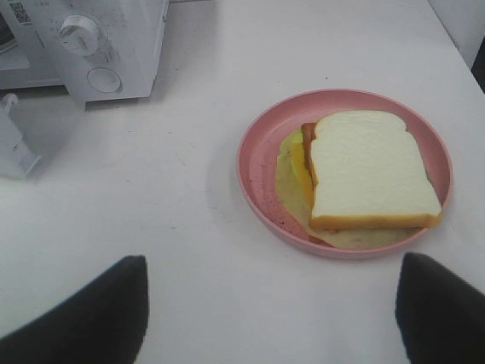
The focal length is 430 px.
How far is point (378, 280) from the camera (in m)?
0.374
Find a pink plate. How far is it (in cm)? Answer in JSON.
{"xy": [258, 150], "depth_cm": 46.1}
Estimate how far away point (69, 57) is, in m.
0.463
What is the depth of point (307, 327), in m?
0.349
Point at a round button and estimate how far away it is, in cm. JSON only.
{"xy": [103, 79], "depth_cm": 48.8}
